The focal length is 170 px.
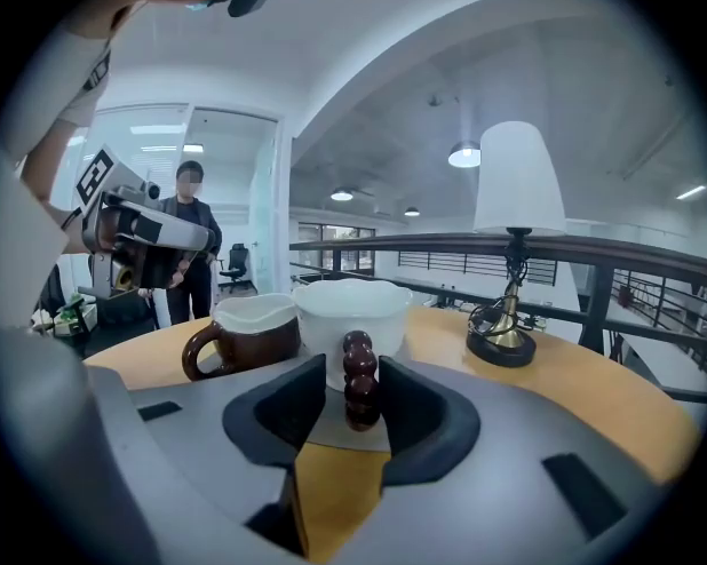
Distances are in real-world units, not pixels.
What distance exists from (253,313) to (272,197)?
5.458ft

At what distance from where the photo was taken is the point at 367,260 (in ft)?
22.561

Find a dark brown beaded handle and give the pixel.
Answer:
[359, 379]

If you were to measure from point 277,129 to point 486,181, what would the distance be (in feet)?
6.637

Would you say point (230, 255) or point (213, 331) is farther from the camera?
point (230, 255)

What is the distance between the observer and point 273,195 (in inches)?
56.82

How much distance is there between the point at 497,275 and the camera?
4.216m

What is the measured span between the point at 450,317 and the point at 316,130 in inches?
74.46

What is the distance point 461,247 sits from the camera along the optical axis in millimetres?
552

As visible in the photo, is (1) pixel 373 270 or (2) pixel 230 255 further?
(1) pixel 373 270

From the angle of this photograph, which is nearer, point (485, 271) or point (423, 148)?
point (423, 148)

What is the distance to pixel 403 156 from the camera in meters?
3.470

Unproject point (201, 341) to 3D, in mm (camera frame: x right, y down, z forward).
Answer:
(-121, 49, 109)

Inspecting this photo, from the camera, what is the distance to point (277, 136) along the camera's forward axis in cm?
132.1

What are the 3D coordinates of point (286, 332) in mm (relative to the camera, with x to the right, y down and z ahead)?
(-61, 46, 149)

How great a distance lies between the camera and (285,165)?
1.434m

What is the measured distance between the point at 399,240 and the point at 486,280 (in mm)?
5378

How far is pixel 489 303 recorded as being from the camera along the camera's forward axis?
515 millimetres
